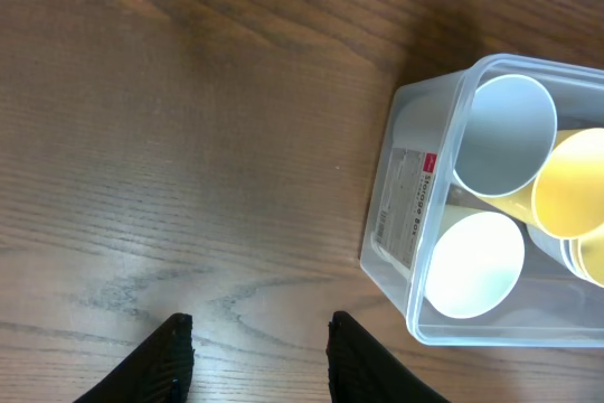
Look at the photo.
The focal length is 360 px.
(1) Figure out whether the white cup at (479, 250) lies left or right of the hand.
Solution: right
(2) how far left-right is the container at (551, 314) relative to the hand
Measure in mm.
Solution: right 324 mm
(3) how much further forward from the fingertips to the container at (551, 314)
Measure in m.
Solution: 0.227 m
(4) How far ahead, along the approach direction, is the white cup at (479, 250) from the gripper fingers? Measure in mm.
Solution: 133 mm
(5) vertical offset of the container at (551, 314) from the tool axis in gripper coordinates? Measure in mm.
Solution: down 208 mm
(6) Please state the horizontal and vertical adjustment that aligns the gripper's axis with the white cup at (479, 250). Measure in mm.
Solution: right 153 mm, down 63 mm
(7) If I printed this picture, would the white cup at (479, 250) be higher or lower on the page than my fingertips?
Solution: higher
